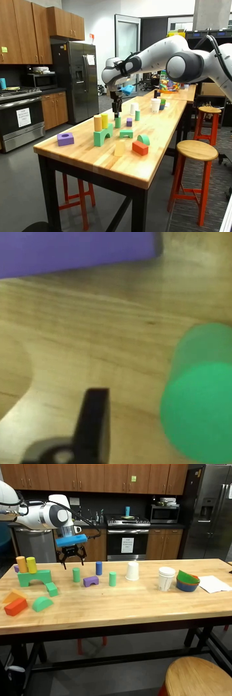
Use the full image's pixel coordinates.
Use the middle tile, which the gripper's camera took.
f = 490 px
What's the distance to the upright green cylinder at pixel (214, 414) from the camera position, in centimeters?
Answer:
~16.8 centimeters
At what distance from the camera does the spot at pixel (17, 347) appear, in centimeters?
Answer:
~26.3 centimeters
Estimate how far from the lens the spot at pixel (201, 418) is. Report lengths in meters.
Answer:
~0.170 meters
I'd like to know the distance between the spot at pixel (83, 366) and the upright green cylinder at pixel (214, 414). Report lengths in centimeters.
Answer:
~10.5 centimeters
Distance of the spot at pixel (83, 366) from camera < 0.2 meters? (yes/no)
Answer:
no
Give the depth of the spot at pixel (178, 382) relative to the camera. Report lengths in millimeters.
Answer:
~169 millimeters
